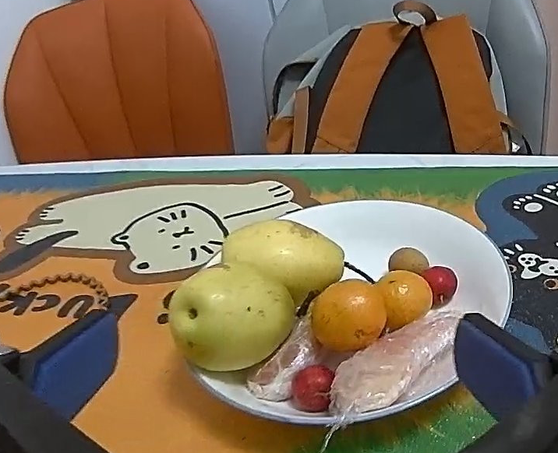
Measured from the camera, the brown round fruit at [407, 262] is 38.5 cm away.
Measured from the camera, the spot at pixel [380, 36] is 83.5 cm away.
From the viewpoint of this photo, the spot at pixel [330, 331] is 32.2 cm away.
